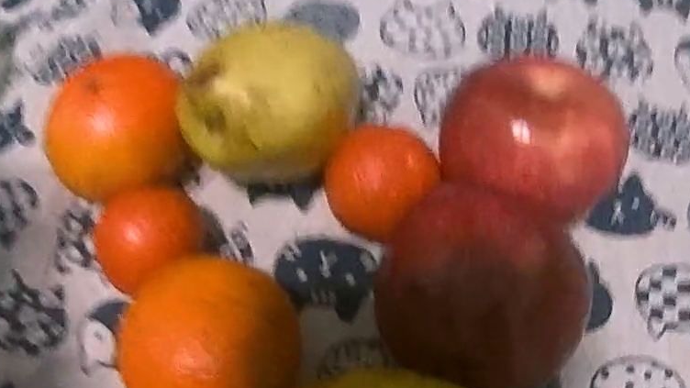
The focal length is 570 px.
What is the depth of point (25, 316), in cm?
20.2
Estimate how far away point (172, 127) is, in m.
0.204
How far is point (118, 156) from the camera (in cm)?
19.3
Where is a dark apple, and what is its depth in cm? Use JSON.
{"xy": [479, 283], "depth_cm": 16.0}
